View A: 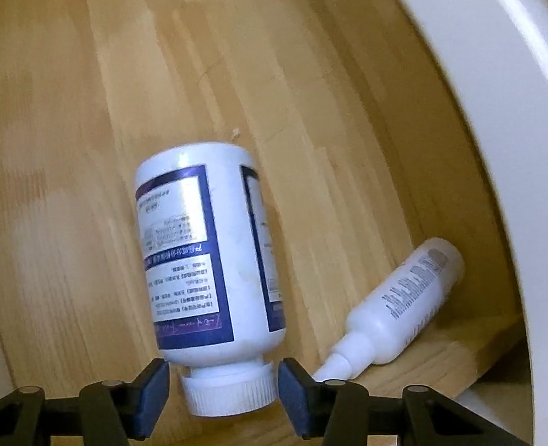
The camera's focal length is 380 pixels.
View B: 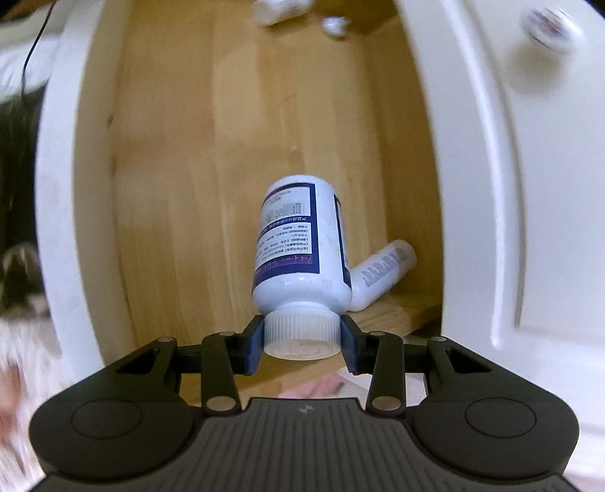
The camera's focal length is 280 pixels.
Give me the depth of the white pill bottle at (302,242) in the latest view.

Roughly 13.4 centimeters.

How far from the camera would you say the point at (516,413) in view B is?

4.2 centimeters, roughly.

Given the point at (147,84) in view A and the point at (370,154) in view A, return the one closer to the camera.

Pretty sure it's the point at (147,84) in view A.

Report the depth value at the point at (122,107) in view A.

Around 21.0 centimeters.

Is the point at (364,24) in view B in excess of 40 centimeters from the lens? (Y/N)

N.

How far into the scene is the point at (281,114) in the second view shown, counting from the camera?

It's about 23.0 centimeters away.

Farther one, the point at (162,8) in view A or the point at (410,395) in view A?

The point at (162,8) in view A, I'd say.

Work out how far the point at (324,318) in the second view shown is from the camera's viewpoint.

11.9 centimeters.

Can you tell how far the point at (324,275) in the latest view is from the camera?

12.6 centimeters from the camera.

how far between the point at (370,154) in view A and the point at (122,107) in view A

Best guess: 16.7 centimeters.

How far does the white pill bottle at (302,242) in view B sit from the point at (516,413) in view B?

It's about 11.2 centimeters.

